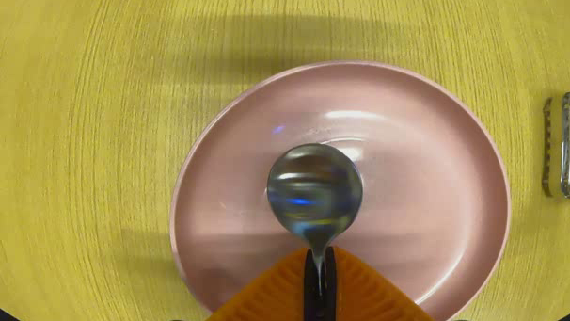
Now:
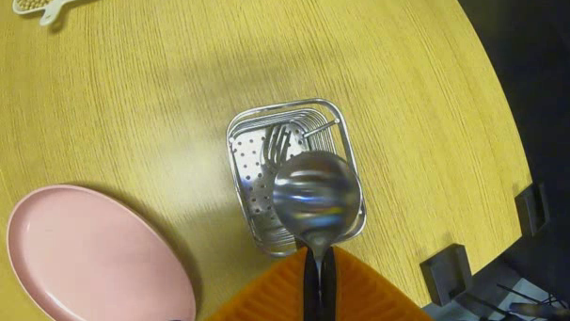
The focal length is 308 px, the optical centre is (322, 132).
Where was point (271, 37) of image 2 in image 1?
[564, 28]
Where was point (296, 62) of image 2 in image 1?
out of view
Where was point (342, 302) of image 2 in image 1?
on the gripper
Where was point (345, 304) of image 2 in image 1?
on the gripper
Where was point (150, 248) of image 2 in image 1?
[465, 188]
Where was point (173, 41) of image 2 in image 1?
out of view
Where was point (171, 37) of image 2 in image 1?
out of view
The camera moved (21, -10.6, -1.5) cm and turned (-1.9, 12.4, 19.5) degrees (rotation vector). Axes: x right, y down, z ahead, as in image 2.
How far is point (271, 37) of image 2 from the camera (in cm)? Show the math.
In image 1: (564, 28)
Lens distortion: too large to triangulate
Depth by eye ≈ 30.9 cm
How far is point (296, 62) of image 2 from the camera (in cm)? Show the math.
In image 1: out of view, so can't triangulate
Depth by eye ≈ 31.1 cm
